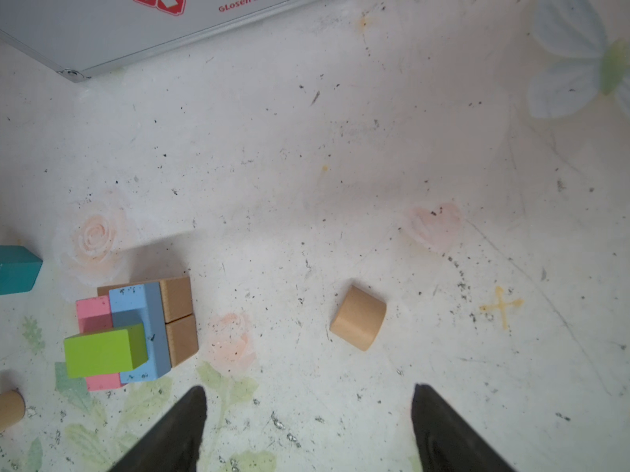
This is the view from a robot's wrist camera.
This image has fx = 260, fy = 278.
Operator: Would a small leftward step of the gripper, as seen by the wrist camera, shrink its side-to-side gap to the green block near (108, 351)?
Robot: yes
Operator: After rotating the image 180 degrees, is the green block near (108, 351) on the right or left of the teal cube near (6, 268)?
Robot: left
Operator: Reading the picture downward from its upper edge, which comes last, the green block near (108, 351) or the teal cube near (6, 268)?
Robot: the green block
Operator: If this photo were flipped vertically, would the teal cube near (6, 268) appear on the right or left side of the gripper?
Robot: left
